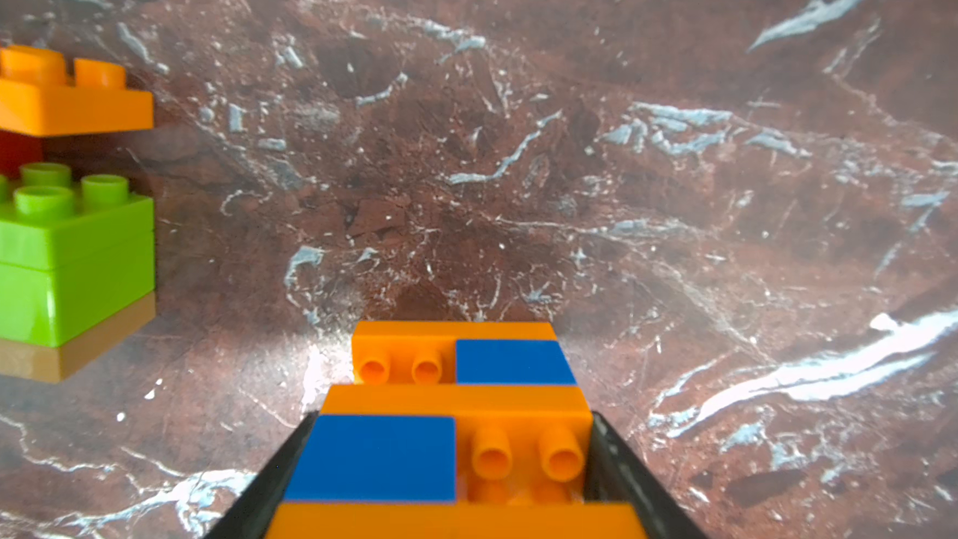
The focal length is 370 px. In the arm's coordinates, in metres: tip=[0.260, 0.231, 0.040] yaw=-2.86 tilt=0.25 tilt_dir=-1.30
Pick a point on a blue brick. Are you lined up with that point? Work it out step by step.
Blue brick: pixel (370, 458)
Spot straight below the gripper: (453, 429)
Offset right in the image ≈ -0.017 m
Offset up in the image ≈ 0.010 m (measured in the arm's xy plane; from this camera angle, the point appears below the landing spot)
Image right, in the arm's axes = (cos(yaw), sin(yaw)) = (cos(-2.86), sin(-2.86)) = (-0.961, -0.278)
Image up, in the arm's axes = (-sin(yaw), cos(yaw)) = (0.278, -0.961)
Move = offset right × image right + offset up × image up = -0.017 × (-0.961, -0.278) + 0.010 × (0.278, -0.961) = (0.019, -0.005) m
Target = tip + move = (0.260, 0.231) + (0.019, -0.005) = (0.279, 0.226) m
Length of the move = √(0.019² + (-0.005)²) = 0.01965 m
Lined up (within 0.02 m)? 0.01965 < 0.02, so yes
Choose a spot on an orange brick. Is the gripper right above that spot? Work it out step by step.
Orange brick: pixel (403, 351)
Spot straight below the gripper: (453, 429)
Offset right in the image ≈ -0.016 m
Offset up in the image ≈ 0.009 m
Image right, in the arm's axes = (cos(yaw), sin(yaw)) = (cos(-2.86), sin(-2.86)) = (-0.961, -0.278)
Image up, in the arm's axes = (-sin(yaw), cos(yaw)) = (0.278, -0.961)
Move = offset right × image right + offset up × image up = -0.016 × (-0.961, -0.278) + 0.009 × (0.278, -0.961) = (0.018, -0.004) m
Target = tip + move = (0.260, 0.231) + (0.018, -0.004) = (0.278, 0.227) m
Length of the move = √(0.018² + (-0.004)²) = 0.018 m
Lined up (within 0.02 m)? 0.018 < 0.02, so yes
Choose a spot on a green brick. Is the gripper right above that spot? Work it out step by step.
Green brick: pixel (39, 223)
Spot straight below the gripper: (453, 429)
Offset right in the image ≈ -0.095 m
Offset up in the image ≈ 0.050 m
Image right, in the arm's axes = (cos(yaw), sin(yaw)) = (cos(-2.86), sin(-2.86)) = (-0.961, -0.278)
Image up, in the arm's axes = (-sin(yaw), cos(yaw)) = (0.278, -0.961)
Move = offset right × image right + offset up × image up = -0.095 × (-0.961, -0.278) + 0.050 × (0.278, -0.961) = (0.105, -0.022) m
Target = tip + move = (0.260, 0.231) + (0.105, -0.022) = (0.365, 0.209) m
Length of the move = √(0.105² + (-0.022)²) = 0.107 m
Lined up (within 0.02 m)? 0.107 ≥ 0.02, so no
